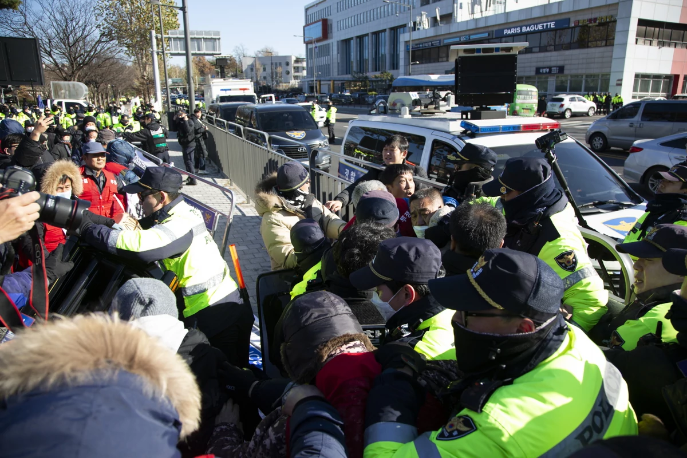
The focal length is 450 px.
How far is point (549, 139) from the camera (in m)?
4.04
